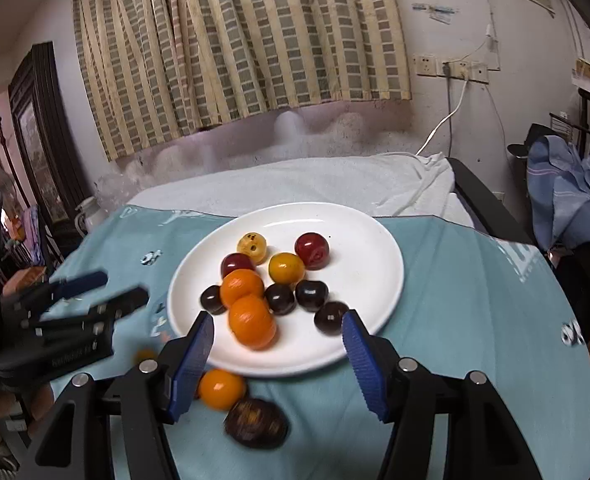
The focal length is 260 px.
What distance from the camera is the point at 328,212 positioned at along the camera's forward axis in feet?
1.144

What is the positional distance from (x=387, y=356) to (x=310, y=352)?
138 millimetres

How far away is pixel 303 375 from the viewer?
0.196 meters

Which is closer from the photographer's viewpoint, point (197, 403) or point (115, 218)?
point (197, 403)

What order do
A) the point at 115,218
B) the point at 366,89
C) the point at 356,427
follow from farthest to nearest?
the point at 366,89, the point at 115,218, the point at 356,427

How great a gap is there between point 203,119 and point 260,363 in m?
0.923

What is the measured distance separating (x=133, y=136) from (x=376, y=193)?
115.2 centimetres

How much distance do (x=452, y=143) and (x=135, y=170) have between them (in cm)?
157.4

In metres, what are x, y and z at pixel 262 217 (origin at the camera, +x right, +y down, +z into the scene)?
(-0.047, -0.033, 0.369)

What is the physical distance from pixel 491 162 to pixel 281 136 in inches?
37.66

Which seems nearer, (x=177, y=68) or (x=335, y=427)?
(x=335, y=427)

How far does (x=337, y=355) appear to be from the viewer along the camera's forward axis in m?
0.172

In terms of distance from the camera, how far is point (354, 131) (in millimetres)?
953

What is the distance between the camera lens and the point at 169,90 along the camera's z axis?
0.819 m

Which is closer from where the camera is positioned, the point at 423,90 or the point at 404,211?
the point at 404,211

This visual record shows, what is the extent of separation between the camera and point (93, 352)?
0.099 metres

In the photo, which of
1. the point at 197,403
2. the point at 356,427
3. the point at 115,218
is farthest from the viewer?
the point at 115,218

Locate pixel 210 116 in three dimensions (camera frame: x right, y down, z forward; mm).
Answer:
(-310, -469, 847)

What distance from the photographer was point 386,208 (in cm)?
35.5

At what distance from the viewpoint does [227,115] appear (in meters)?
0.808

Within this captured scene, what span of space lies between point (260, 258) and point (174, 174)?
3.622 feet

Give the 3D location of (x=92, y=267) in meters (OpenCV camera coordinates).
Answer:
(-0.406, 0.051, 0.393)

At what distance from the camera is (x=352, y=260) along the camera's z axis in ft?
0.957
